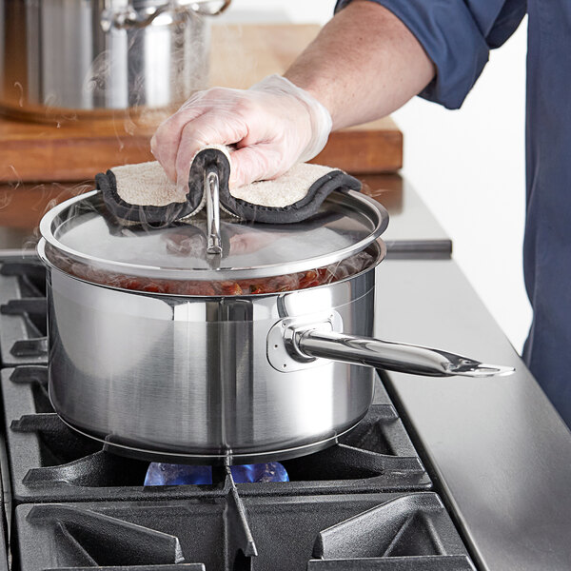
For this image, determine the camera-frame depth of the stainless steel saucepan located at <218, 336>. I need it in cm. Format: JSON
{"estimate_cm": 97.9}
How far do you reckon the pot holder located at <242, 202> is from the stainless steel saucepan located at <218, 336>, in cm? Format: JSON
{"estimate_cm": 15.6}
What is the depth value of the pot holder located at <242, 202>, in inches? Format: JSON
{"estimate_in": 43.3}
